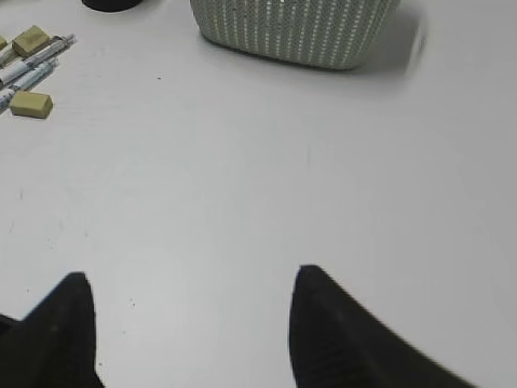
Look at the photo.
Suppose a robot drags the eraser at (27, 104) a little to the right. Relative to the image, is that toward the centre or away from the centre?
toward the centre
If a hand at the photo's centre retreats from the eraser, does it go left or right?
right
